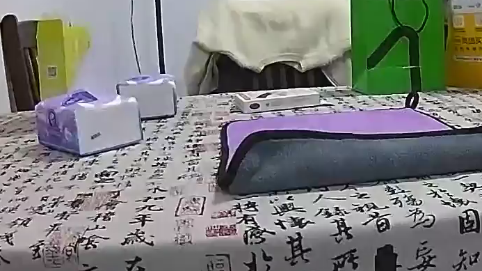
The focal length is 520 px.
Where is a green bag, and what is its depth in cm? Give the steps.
Pixel: (398, 28)
Edges: (351, 26), (444, 22)
Apparent size = √((444 − 351)² + (26 − 22)²) = 93 px
Actual size ≈ 18.6 cm
Depth = focal length × actual size ÷ apparent size = 520 × 18.6 ÷ 93 = 104.0 cm
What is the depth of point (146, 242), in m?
0.346
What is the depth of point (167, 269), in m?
0.347
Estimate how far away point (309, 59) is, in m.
1.809
